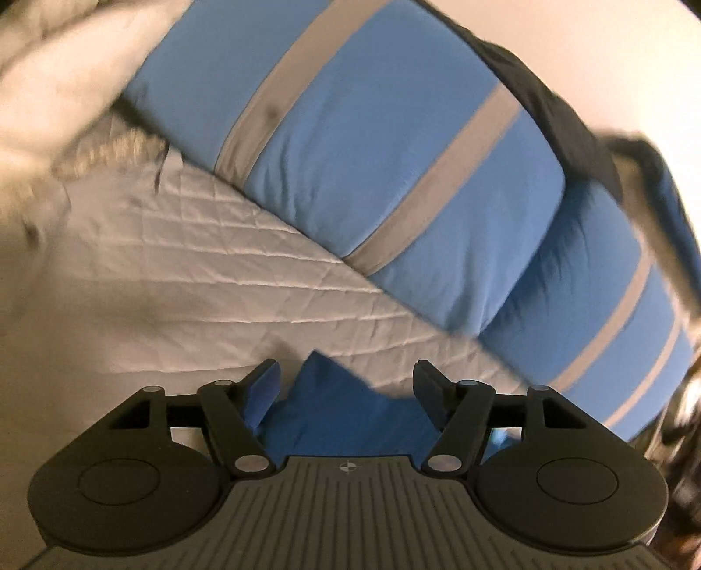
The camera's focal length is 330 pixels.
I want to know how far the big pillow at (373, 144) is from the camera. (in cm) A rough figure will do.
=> 31 cm
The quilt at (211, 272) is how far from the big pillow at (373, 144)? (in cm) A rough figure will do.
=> 20 cm
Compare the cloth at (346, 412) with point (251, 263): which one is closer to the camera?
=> the cloth at (346, 412)
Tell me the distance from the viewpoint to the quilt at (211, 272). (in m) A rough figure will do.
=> 0.27 m
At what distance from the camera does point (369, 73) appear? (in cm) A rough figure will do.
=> 28 cm
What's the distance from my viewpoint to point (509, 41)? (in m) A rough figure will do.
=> 0.46 m
